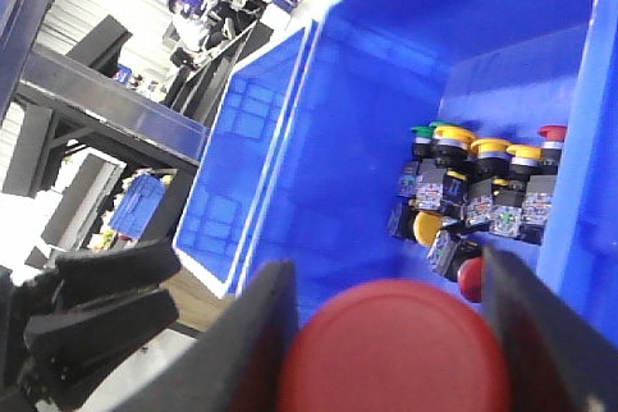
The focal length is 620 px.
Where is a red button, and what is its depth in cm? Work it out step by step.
Location: (397, 369)
Endpoints: (284, 366), (506, 366)
Size in pixels = 506 − 284 = 222 px
True size ≈ 3.2 cm
Depth = focal length × true size / size in pixels = 620 × 3.2 / 222 = 8.9 cm
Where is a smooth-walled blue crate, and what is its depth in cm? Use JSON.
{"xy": [248, 126], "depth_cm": 105.4}
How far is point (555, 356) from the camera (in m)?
0.08
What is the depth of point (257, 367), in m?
0.09
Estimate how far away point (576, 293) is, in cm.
24.2
